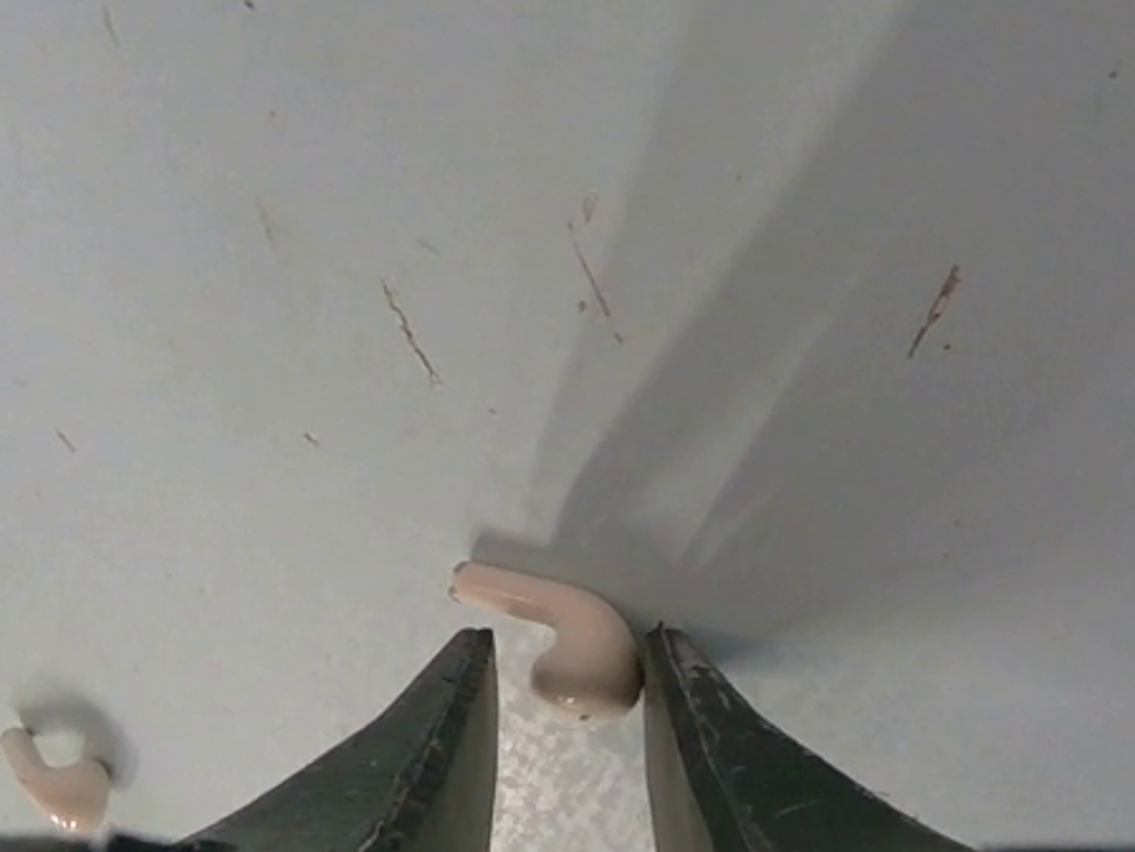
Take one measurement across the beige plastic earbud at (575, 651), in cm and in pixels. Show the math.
Physical size ≈ 2.6 cm
Opposite edges: (505, 570), (626, 709)
Size in pixels = √((626 − 505)² + (709 − 570)²) = 184 px
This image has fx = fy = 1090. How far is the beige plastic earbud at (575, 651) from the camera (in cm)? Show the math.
Distance = focal length × physical size ÷ size in pixels = 1090 × 2.6 ÷ 184 = 15.4 cm
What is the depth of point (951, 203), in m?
0.11
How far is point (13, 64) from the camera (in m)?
0.15
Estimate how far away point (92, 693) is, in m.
0.22
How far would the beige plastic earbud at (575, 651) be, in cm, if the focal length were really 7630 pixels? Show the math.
Distance = focal length × physical size ÷ size in pixels = 7630 × 2.6 ÷ 184 = 107.8 cm
